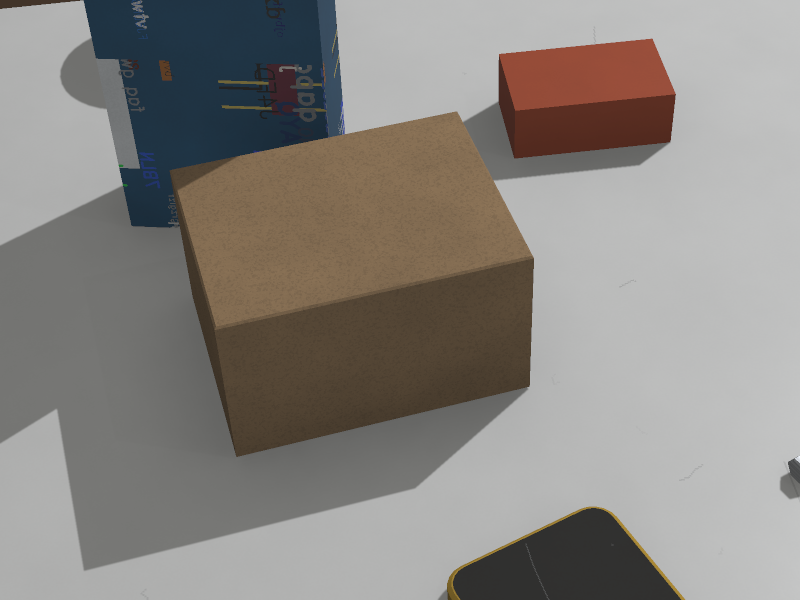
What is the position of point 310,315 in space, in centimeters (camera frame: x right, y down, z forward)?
(-3.1, 0.5, 53.4)

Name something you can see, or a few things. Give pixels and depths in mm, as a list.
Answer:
- block (585, 98): 681 mm

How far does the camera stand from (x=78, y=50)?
2.526 ft

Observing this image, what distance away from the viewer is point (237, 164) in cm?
58.9

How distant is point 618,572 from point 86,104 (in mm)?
366

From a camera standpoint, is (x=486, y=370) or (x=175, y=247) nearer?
(x=486, y=370)

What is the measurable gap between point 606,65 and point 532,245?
103 millimetres

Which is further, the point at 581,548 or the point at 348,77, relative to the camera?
the point at 348,77

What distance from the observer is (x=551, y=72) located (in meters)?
0.696

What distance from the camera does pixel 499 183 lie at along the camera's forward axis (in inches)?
26.90

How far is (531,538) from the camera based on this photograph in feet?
1.745

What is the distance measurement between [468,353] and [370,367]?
1.50 inches

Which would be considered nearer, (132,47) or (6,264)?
(132,47)

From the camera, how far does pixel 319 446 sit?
0.576 metres

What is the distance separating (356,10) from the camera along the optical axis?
2.582ft

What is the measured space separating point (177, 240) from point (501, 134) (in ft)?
0.524

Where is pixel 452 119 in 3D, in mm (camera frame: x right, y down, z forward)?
(21, -72, 604)

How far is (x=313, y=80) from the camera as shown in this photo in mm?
605
